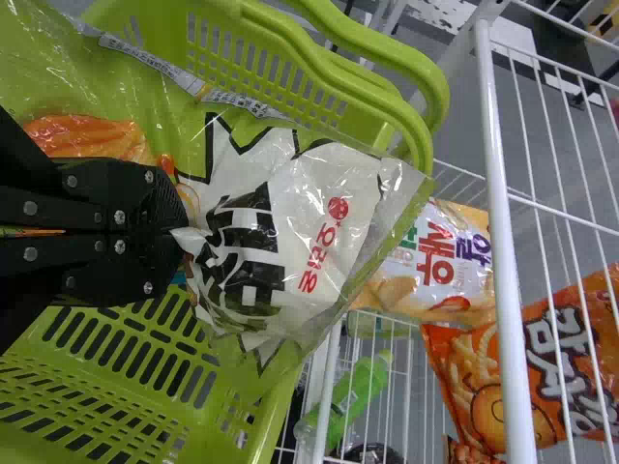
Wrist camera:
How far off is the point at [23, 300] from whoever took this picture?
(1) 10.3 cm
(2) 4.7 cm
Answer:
(1) 10.3 cm
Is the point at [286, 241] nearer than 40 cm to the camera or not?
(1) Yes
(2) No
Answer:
(1) Yes
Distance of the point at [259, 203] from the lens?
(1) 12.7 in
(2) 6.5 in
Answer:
(2) 6.5 in
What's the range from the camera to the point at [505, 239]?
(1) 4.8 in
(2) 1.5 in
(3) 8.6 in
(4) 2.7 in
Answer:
(3) 8.6 in
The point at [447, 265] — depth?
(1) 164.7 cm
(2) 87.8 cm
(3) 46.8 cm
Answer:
(3) 46.8 cm
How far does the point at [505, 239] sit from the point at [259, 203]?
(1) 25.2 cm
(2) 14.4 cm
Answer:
(2) 14.4 cm
